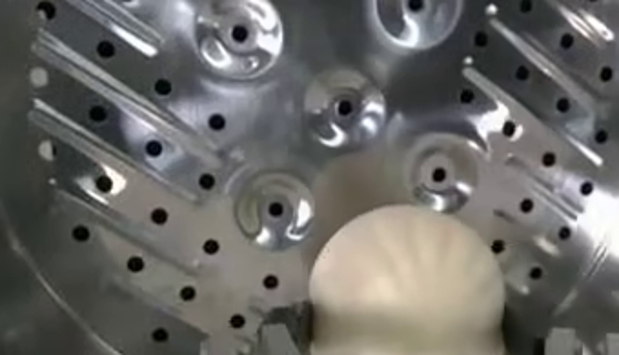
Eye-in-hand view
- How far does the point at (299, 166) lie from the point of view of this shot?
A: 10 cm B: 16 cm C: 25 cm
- C
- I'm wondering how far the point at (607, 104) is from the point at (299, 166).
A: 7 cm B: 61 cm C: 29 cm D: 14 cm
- D
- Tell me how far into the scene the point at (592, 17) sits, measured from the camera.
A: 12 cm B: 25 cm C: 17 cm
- B
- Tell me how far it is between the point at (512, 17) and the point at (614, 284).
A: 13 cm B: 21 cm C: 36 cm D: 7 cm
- A
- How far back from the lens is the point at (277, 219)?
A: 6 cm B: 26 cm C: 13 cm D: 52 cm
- B
